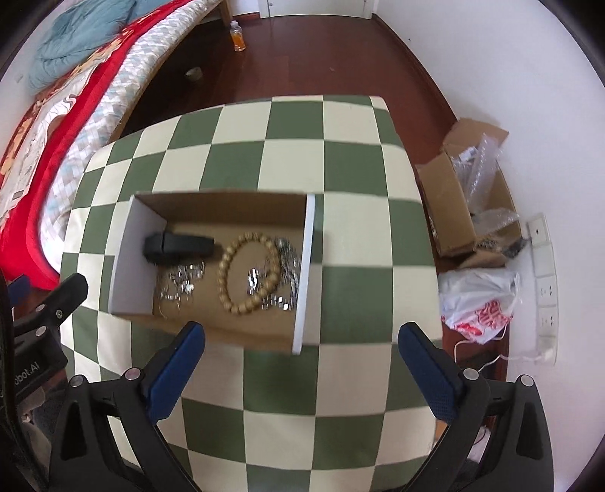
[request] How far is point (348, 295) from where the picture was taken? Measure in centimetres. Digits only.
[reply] 23.4
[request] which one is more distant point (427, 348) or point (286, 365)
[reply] point (286, 365)
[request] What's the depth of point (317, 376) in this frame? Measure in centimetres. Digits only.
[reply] 21.7
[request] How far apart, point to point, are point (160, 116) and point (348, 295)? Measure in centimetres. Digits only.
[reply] 127.6
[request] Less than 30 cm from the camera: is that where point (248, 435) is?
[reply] Yes
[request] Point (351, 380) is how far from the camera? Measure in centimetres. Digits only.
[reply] 21.5
